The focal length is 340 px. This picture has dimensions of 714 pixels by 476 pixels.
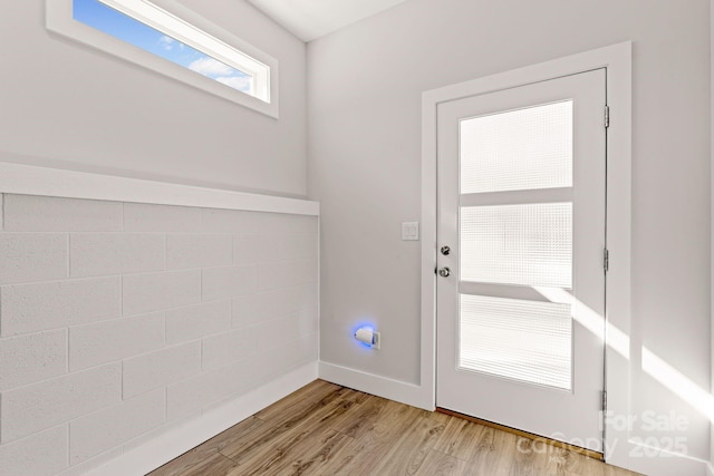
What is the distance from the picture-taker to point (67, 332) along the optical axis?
139cm

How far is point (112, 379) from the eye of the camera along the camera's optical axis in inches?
60.1

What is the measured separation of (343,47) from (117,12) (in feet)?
4.68

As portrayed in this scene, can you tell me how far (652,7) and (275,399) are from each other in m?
2.99

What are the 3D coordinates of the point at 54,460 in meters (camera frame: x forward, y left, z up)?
(1.35, 1.19, -0.88)

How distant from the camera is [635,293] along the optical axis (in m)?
1.64

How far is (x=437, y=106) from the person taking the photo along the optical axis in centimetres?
217

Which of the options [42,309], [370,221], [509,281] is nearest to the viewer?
[42,309]

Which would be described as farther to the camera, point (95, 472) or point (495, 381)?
point (495, 381)

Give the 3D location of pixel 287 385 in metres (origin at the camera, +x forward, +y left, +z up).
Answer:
(2.43, 0.49, -1.04)

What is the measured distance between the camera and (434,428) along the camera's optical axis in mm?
1986

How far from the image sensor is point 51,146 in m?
1.43

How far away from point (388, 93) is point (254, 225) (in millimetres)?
1281

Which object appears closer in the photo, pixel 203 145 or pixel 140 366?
pixel 140 366

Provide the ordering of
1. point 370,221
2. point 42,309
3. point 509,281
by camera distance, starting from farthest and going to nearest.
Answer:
1. point 370,221
2. point 509,281
3. point 42,309

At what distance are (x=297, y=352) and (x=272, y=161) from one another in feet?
4.62

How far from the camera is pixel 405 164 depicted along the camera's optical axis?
230 cm

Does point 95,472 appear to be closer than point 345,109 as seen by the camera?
Yes

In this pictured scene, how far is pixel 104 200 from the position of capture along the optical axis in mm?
1489

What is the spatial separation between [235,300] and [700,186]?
2.39m

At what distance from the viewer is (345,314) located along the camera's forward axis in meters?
2.59

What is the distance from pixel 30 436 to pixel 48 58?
58.9 inches

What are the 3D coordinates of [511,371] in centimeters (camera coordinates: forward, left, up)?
(194, -87, -75)
